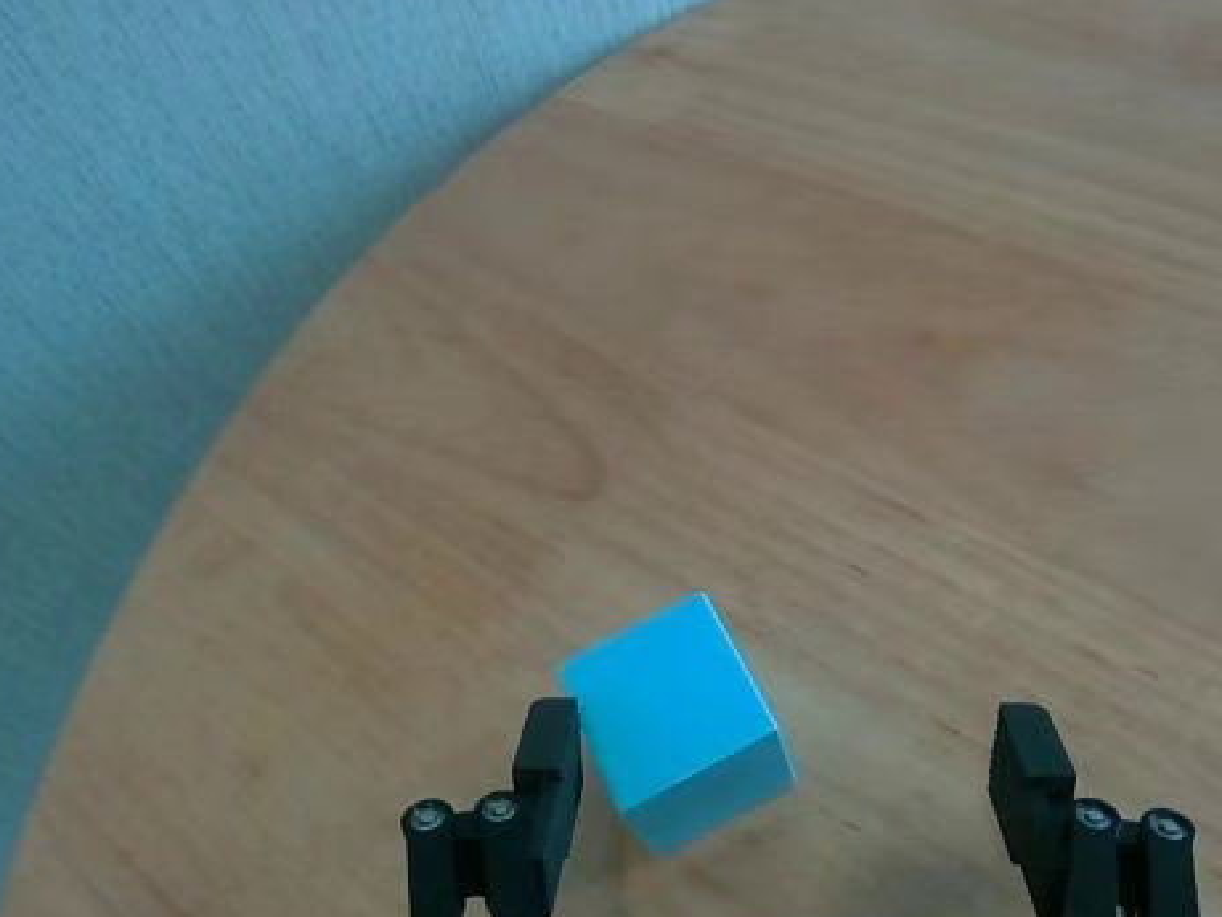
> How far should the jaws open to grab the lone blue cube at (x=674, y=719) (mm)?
30
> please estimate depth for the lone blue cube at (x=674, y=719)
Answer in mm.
175
